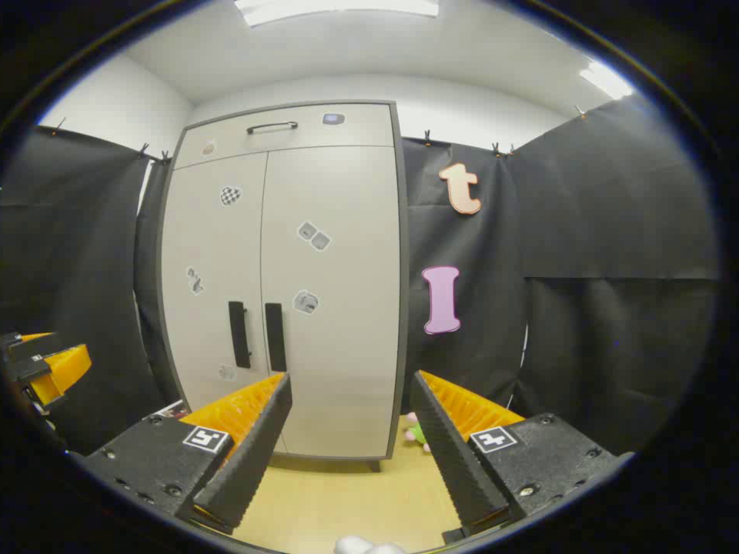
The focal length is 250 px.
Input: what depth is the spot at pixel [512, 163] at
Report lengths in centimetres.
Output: 95.7 cm
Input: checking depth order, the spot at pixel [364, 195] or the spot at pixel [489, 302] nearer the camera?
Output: the spot at pixel [364, 195]
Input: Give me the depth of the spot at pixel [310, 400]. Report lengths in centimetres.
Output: 44.6 cm
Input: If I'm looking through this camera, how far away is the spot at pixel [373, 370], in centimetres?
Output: 44.9 cm
